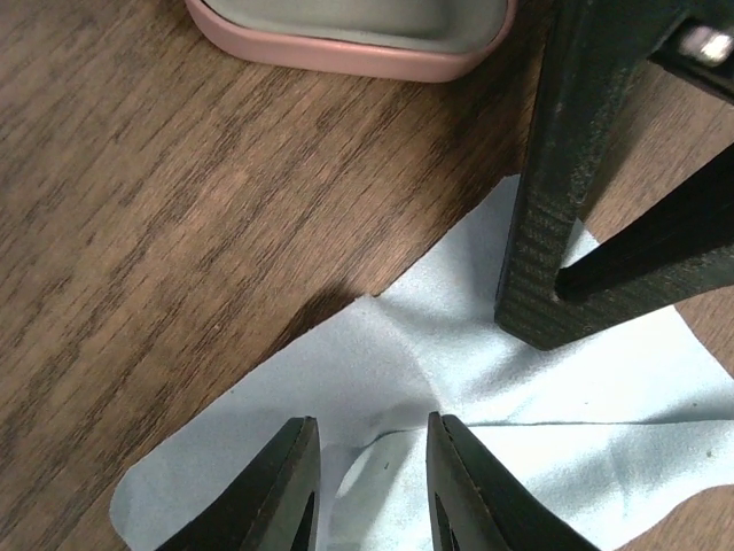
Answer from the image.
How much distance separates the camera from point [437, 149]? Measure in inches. 4.2
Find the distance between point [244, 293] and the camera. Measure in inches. 3.9
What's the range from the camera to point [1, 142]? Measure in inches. 3.5
